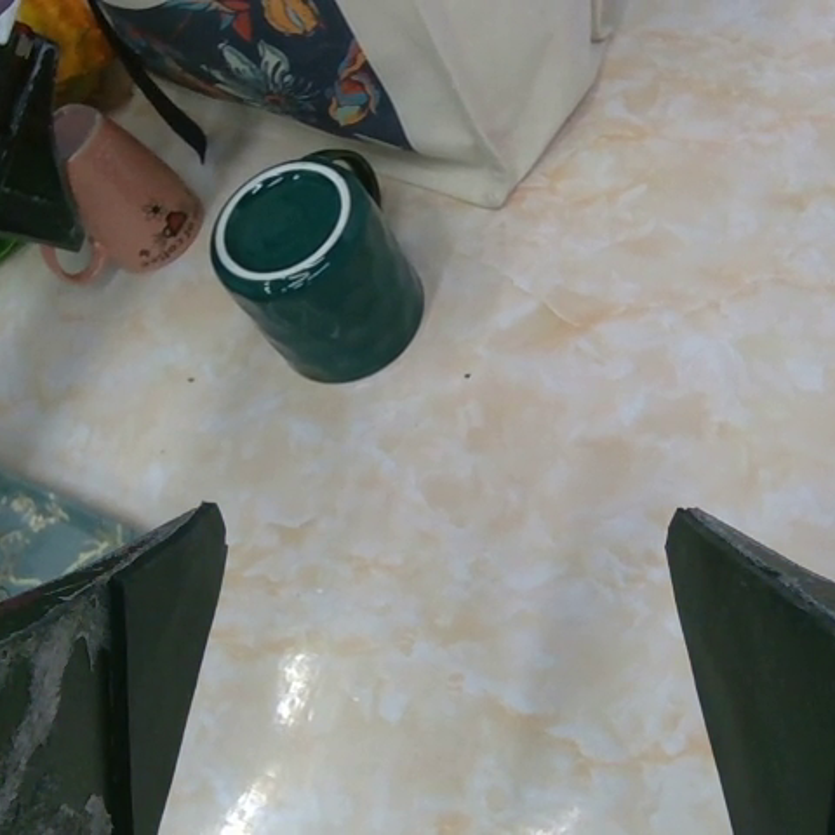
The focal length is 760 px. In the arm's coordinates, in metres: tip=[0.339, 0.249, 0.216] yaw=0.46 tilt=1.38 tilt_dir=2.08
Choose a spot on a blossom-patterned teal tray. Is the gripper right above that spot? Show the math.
Blossom-patterned teal tray: at (2, 534)
Going straight down, the gripper lands at: (572, 690)
Gap right in the picture ≈ -0.311 m
Gap up in the picture ≈ 0.093 m
Picture right, in the arm's axes = (cos(yaw), sin(yaw)) = (cos(0.46), sin(0.46)) = (0.896, 0.444)
Picture up, in the arm's axes = (-sin(yaw), cos(yaw)) = (-0.444, 0.896)
Move = gap right · picture right + gap up · picture up = -0.311 · (0.896, 0.444) + 0.093 · (-0.444, 0.896) = (-0.320, -0.055) m
New position = tip + move = (0.339, 0.249) + (-0.320, -0.055) = (0.019, 0.194) m
Length of the move = √((-0.320)² + (-0.055)²) = 0.325 m
Lined up (within 0.02 m)? 0.325 ≥ 0.02, so no
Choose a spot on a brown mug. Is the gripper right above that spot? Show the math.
Brown mug: at (141, 209)
Going straight down, the gripper lands at: (572, 690)
Gap right in the picture ≈ -0.236 m
Gap up in the picture ≈ 0.280 m
Picture right, in the arm's axes = (cos(yaw), sin(yaw)) = (cos(0.46), sin(0.46)) = (0.896, 0.444)
Picture up, in the arm's axes = (-sin(yaw), cos(yaw)) = (-0.444, 0.896)
Move = gap right · picture right + gap up · picture up = -0.236 · (0.896, 0.444) + 0.280 · (-0.444, 0.896) = (-0.336, 0.146) m
New position = tip + move = (0.339, 0.249) + (-0.336, 0.146) = (0.003, 0.395) m
Length of the move = √((-0.336)² + 0.146²) = 0.366 m
Lined up (within 0.02 m)? 0.366 ≥ 0.02, so no
